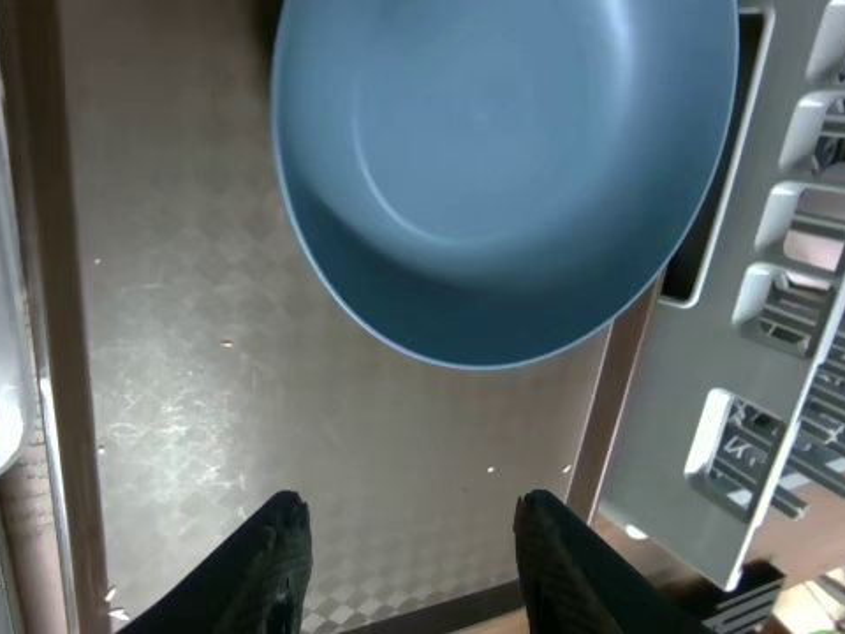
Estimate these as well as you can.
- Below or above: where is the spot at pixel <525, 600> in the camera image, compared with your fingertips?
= Below
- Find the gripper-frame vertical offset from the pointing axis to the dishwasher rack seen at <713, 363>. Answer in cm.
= 8.4 down
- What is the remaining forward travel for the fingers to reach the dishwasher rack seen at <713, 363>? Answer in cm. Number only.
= 19.4
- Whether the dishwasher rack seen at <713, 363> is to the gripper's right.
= Yes
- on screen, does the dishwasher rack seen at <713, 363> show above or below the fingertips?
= Above
